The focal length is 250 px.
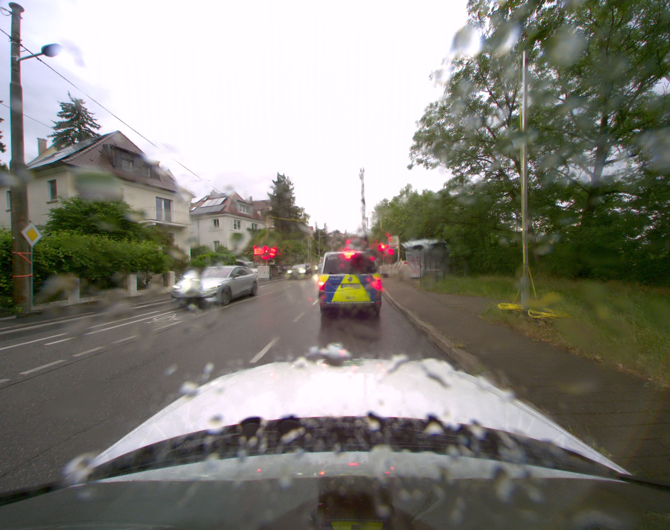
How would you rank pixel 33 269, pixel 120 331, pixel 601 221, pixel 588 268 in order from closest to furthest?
1. pixel 120 331
2. pixel 33 269
3. pixel 601 221
4. pixel 588 268

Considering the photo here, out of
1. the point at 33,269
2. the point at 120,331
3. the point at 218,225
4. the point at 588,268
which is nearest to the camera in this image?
the point at 120,331

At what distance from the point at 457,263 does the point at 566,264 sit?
11498 millimetres

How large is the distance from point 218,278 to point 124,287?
5438 mm

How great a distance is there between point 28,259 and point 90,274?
2.29 m

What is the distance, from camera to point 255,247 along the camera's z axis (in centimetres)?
2902

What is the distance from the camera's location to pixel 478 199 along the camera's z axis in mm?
11659

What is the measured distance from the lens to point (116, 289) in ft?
37.7

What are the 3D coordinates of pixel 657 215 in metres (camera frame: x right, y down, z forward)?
(12.75, -1.91, 10.04)

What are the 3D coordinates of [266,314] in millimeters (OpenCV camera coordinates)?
(-2304, 1578, 7839)

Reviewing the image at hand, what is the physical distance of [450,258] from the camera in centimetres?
2212

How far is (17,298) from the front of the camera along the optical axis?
7839 mm

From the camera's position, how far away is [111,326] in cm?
644

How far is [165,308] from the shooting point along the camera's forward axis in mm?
9168

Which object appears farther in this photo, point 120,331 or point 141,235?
point 141,235

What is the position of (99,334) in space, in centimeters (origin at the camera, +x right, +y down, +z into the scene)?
(-543, 158, 566)

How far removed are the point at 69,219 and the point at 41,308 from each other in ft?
23.8

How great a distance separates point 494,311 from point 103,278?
47.5ft

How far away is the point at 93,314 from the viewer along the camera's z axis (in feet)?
25.8

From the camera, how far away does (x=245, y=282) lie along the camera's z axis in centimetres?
1144

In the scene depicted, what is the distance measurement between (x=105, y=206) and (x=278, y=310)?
44.2ft

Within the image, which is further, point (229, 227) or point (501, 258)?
point (229, 227)
